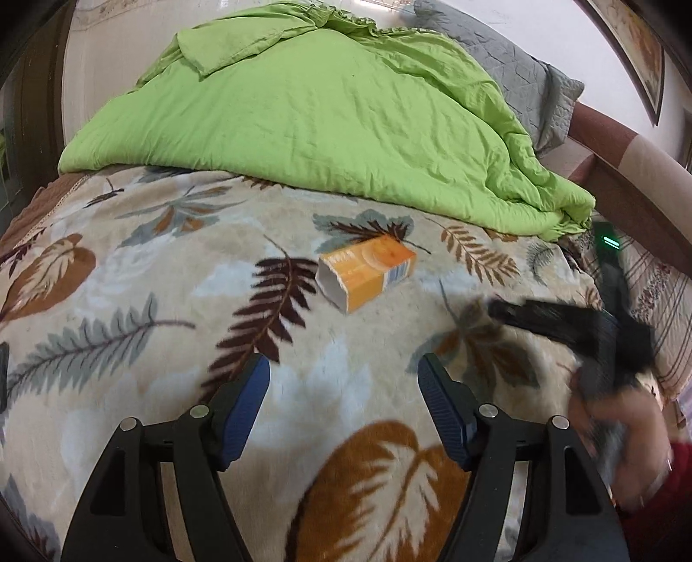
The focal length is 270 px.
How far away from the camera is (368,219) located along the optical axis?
373 mm

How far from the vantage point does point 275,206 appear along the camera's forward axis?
33.3 centimetres

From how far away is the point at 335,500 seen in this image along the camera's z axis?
4.77 inches

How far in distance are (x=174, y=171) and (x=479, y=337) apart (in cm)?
49.2

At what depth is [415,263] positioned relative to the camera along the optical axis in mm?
287

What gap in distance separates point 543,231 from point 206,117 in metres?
0.762

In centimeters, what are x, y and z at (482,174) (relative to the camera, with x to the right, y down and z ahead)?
(32.7, -27.1, 53.1)

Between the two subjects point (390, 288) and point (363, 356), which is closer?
point (363, 356)

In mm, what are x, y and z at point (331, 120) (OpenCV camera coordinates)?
(-22, -285, 390)

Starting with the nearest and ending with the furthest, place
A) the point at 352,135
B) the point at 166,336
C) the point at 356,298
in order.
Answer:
the point at 166,336 < the point at 356,298 < the point at 352,135

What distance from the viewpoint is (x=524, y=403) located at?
19.7 centimetres

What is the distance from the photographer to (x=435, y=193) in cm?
43.1

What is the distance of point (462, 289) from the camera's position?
30.4 centimetres

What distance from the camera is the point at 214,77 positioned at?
0.309 meters

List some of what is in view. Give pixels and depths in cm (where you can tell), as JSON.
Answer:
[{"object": "pale wall", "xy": [558, 26]}, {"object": "grey quilted pillow", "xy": [510, 65]}, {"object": "rumpled lime-green duvet", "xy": [312, 121], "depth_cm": 37.5}, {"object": "padded headboard", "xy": [623, 172]}, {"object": "bed", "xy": [129, 276], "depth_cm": 19.2}]

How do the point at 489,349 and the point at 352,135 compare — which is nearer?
the point at 489,349

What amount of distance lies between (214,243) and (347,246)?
0.152m

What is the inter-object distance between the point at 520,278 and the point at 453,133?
0.371 metres
